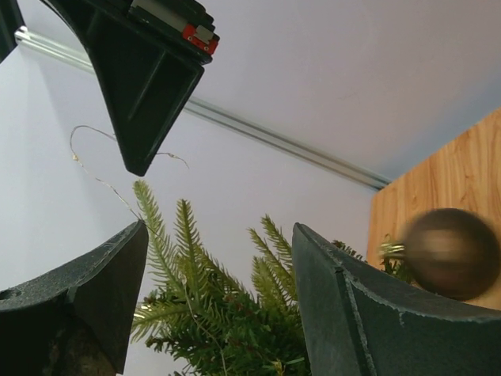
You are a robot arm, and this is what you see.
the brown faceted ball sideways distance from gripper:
Right: 11.8 centimetres.
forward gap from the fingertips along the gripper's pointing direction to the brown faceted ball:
0.6 centimetres.
